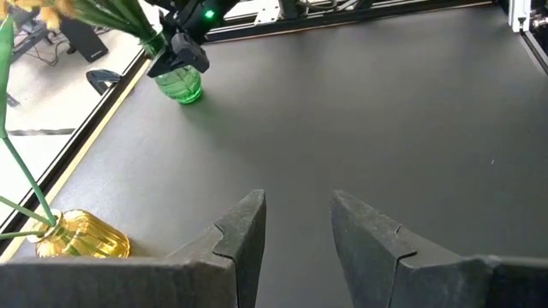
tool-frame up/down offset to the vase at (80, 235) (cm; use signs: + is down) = 12.2
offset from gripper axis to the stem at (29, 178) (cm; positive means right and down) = (-27.9, 6.9)
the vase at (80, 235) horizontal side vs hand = left
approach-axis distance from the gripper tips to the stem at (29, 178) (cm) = 17.6
